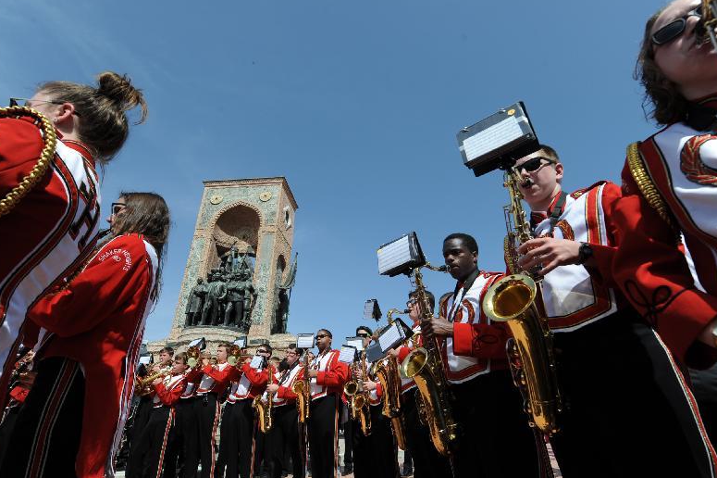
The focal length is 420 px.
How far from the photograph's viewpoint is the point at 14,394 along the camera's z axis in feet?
20.1

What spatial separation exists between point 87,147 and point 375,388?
489 centimetres

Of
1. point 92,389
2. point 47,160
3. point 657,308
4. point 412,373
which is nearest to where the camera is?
point 657,308

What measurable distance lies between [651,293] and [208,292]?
22.4m

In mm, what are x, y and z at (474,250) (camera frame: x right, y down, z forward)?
(1064, 108, 3799)

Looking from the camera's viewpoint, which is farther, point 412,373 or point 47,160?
point 412,373

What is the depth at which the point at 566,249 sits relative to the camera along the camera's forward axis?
173 cm

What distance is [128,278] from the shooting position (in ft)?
6.83

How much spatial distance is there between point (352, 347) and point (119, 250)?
470cm

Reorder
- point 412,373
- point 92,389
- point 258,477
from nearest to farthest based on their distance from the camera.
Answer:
point 92,389 → point 412,373 → point 258,477

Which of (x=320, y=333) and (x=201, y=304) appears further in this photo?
(x=201, y=304)

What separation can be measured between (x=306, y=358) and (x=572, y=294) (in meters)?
5.46

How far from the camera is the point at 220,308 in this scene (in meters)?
21.8

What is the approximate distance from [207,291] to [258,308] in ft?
10.4

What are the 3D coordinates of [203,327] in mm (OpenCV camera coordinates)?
(-6951, 4008, 19029)

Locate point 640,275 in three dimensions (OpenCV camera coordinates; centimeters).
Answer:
(84, 11, 121)

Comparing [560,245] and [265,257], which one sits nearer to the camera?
[560,245]

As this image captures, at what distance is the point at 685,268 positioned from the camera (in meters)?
1.22

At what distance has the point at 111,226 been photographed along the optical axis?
8.66 feet

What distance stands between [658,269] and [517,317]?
3.12 ft

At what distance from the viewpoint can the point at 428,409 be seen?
3.39 metres

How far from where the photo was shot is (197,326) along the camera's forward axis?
1940 centimetres

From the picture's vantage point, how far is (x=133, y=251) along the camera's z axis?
85.7 inches
